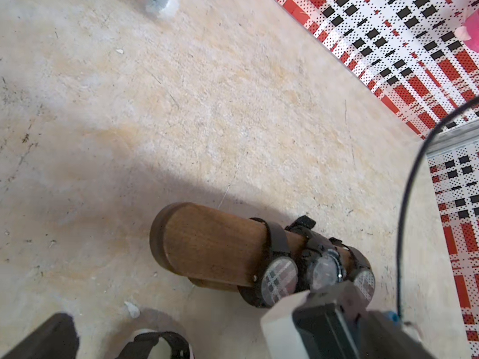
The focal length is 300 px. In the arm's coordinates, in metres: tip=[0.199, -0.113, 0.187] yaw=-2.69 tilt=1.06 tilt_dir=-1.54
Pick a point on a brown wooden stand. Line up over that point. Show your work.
Brown wooden stand: pixel (209, 245)
Spot straight below the gripper: (75, 321)
Gap right in the picture ≈ 0.063 m
Gap up in the picture ≈ 0.046 m
Picture right, in the arm's axes = (cos(yaw), sin(yaw)) = (cos(-2.69), sin(-2.69)) = (-0.900, -0.436)
Picture up, in the arm's axes = (-sin(yaw), cos(yaw)) = (0.436, -0.900)
Move = gap right * picture right + gap up * picture up = 0.063 * (-0.900, -0.436) + 0.046 * (0.436, -0.900) = (-0.037, -0.069) m
Target = tip + move = (0.199, -0.113) + (-0.037, -0.069) = (0.162, -0.182) m
Distance to move = sqrt((-0.037)^2 + (-0.069)^2) = 0.078 m
Lined up before moving (within 0.02 m)? 0.078 >= 0.02, so no
